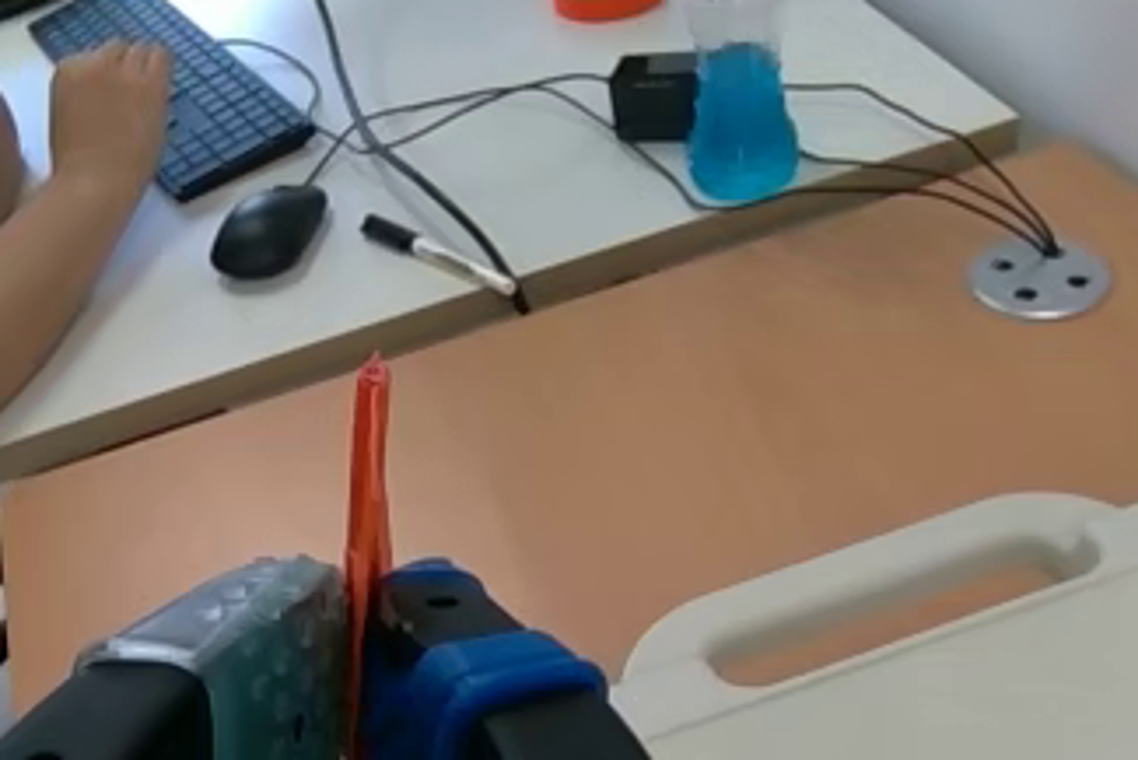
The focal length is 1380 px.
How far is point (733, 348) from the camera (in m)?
0.77
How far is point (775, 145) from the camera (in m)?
0.85
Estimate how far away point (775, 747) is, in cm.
31.4
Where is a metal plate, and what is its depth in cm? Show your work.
Position in the image: (1024, 285)
Opposite edges: (971, 276), (1110, 286)
Apparent size = √((1110 - 971)² + (286 - 276)²) = 139 px
Actual size ≈ 7.4 cm
Distance = focal length · actual size / apparent size = 1380 · 7.4 / 139 = 73.5 cm
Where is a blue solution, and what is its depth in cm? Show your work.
Position in the image: (744, 155)
Opposite edges: (745, 43), (745, 197)
Apparent size = 197 - 43 = 154 px
Actual size ≈ 9.0 cm
Distance = focal length · actual size / apparent size = 1380 · 9.0 / 154 = 80.6 cm
